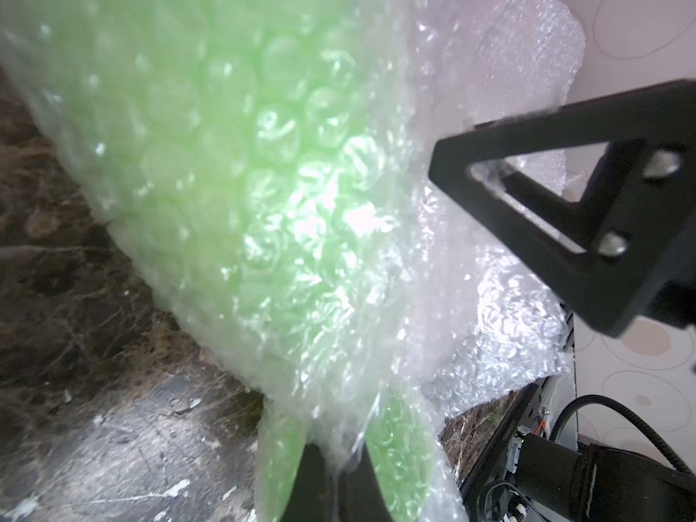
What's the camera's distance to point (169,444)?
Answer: The camera is 4.7 inches from point (169,444).
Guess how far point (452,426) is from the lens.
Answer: Roughly 10.9 inches.
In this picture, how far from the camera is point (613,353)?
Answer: It's roughly 21.4 inches from the lens.
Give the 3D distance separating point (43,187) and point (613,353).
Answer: 29.5 inches
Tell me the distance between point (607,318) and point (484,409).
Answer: My estimate is 10.8 inches.
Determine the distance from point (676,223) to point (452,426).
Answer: Roughly 9.8 inches in a straight line.
